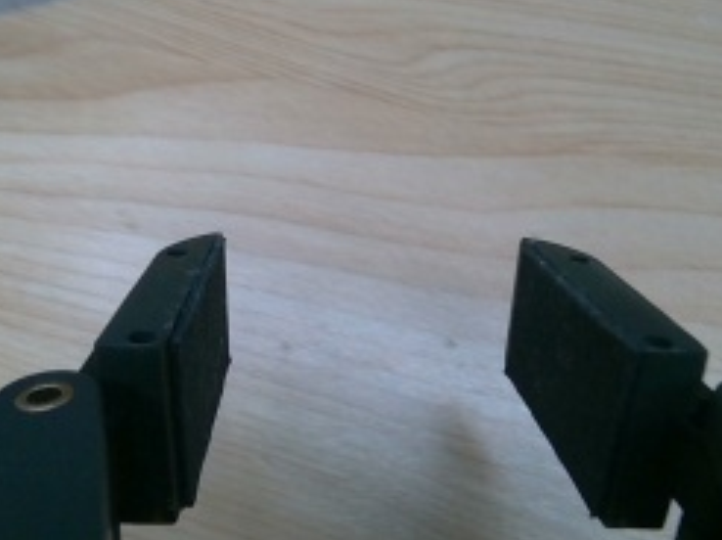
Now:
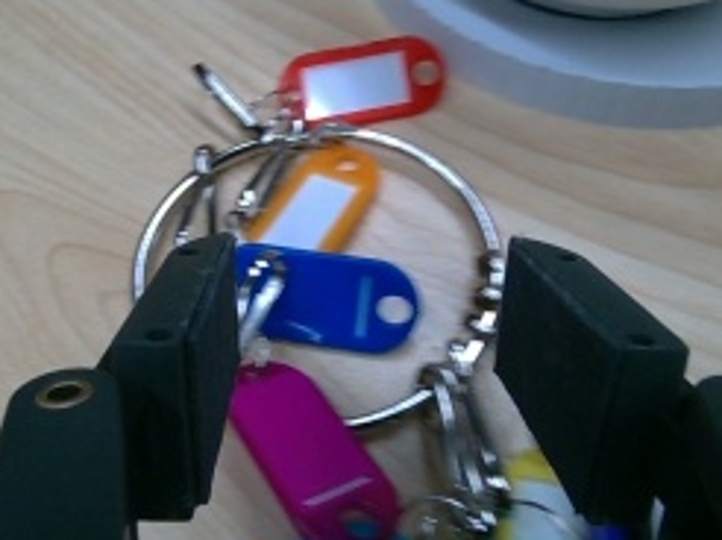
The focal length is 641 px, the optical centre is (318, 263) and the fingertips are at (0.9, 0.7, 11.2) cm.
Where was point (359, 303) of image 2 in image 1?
out of view
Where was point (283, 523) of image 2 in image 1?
out of view
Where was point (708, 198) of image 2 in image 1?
[34, 60]
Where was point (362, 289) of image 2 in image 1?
out of view
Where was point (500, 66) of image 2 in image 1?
out of view
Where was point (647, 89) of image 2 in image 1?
out of view
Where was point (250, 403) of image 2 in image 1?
out of view
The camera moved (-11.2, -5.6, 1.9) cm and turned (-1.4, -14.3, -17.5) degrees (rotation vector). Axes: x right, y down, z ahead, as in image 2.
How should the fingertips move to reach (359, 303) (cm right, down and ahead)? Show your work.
Match in image 1: out of view, so can't triangulate
Depth by eye ≈ 14.5 cm
Right of the camera = (x - centre x) × depth / focal length = (359 - 318) × 14.5 / 641 = 0.9 cm
Down from the camera = (y - centre y) × depth / focal length = (303 - 263) × 14.5 / 641 = 0.9 cm
Offset = (right, down, depth) - fingertips = (0.9, 0.9, 14.5) - (0.9, 0.7, 11.2) = (0.0, 0.2, 3.3) cm
Would the fingertips close on that exact spot? no
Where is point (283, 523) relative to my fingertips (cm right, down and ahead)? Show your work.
Match in image 1: out of view, so can't triangulate
Depth by eye ≈ 13.0 cm
Right of the camera = (x - centre x) × depth / focal length = (283 - 318) × 13.0 / 641 = -0.7 cm
Down from the camera = (y - centre y) × depth / focal length = (523 - 263) × 13.0 / 641 = 5.3 cm
Offset = (right, down, depth) - fingertips = (-0.7, 5.3, 13.0) - (0.9, 0.7, 11.2) = (-1.6, 4.6, 1.8) cm
Would the fingertips close on that exact spot? no
